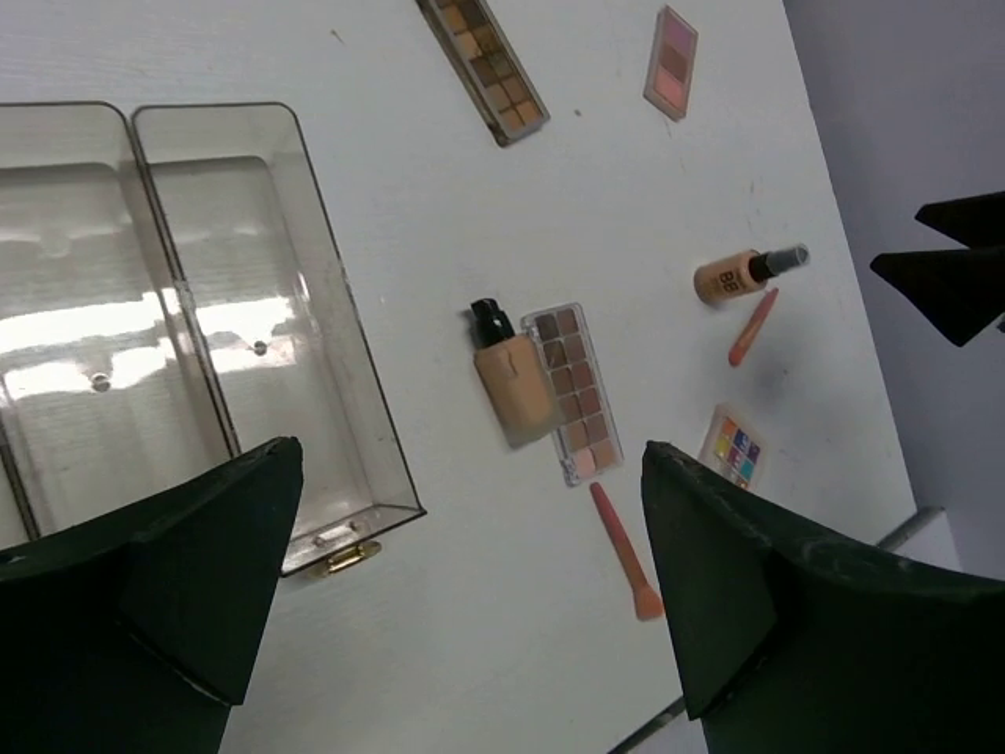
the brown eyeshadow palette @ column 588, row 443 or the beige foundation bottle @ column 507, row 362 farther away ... brown eyeshadow palette
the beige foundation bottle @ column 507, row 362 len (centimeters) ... 10
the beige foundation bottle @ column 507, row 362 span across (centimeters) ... 4
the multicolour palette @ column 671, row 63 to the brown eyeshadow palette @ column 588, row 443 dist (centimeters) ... 38
